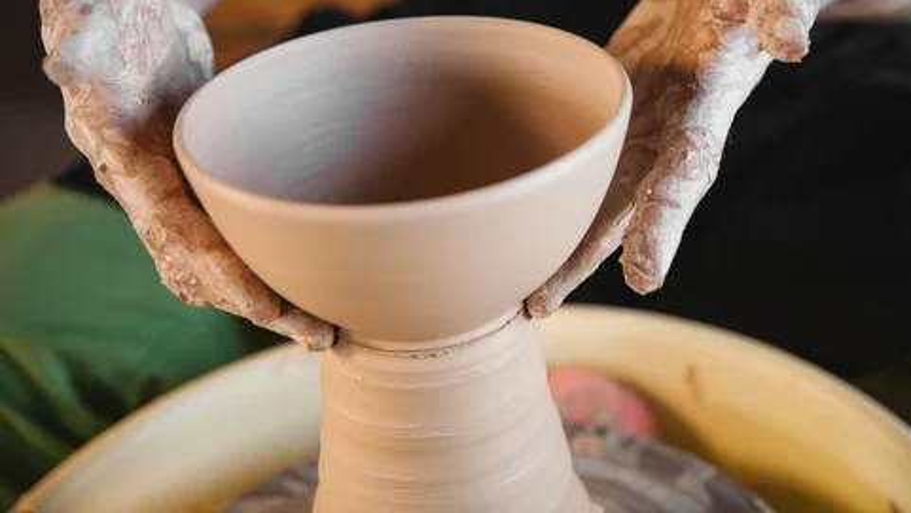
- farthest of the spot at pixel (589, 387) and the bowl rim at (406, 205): The spot at pixel (589, 387).
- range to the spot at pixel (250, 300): 24.6 inches.
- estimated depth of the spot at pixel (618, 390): 33.7 inches.
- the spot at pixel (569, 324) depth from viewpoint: 33.8 inches.
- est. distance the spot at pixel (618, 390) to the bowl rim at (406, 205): 12.3 inches.
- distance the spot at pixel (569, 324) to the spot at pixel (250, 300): 10.3 inches.
